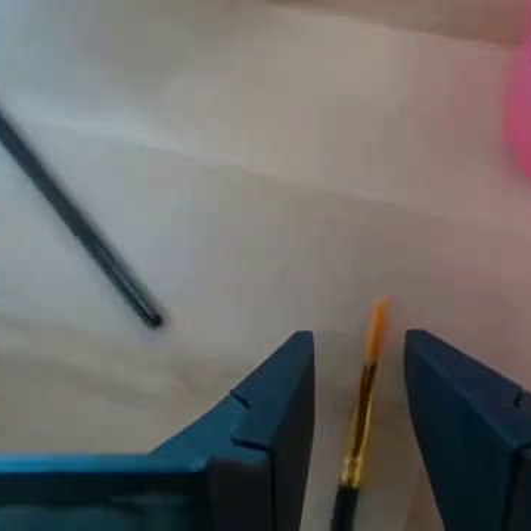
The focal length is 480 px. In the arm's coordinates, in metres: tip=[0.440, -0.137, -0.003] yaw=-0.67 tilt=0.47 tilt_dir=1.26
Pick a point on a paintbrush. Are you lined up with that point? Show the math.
Paintbrush: pixel (360, 421)
Where the gripper would land: (370, 345)
Gap right in the picture ≈ -0.002 m
Gap up in the picture ≈ -0.018 m
Picture right, in the arm's axes = (cos(yaw), sin(yaw)) = (cos(-0.67), sin(-0.67)) = (0.784, -0.621)
Picture up, in the arm's axes = (-sin(yaw), cos(yaw)) = (0.621, 0.784)
Move = gap right × picture right + gap up × picture up = -0.002 × (0.784, -0.621) + (-0.018) × (0.621, 0.784) = (-0.013, -0.013) m
Target = tip + move = (0.440, -0.137) + (-0.013, -0.013) = (0.427, -0.150) m
Distance to move = √((-0.013)² + (-0.013)²) = 0.018 m
Lined up (within 0.02 m)? 0.018 < 0.02, so yes
